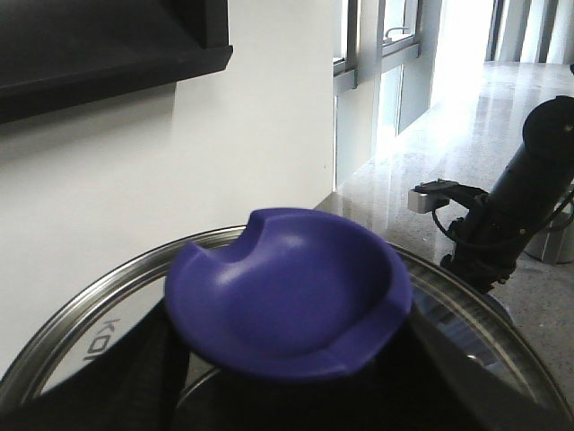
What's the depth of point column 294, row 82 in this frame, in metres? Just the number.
0.672

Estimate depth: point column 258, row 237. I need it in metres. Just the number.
0.128

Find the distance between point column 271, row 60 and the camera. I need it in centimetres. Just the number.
60.9

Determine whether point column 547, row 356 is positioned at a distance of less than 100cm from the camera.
Yes

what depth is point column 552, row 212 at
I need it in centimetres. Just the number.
44.8

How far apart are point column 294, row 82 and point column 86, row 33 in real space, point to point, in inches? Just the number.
15.4

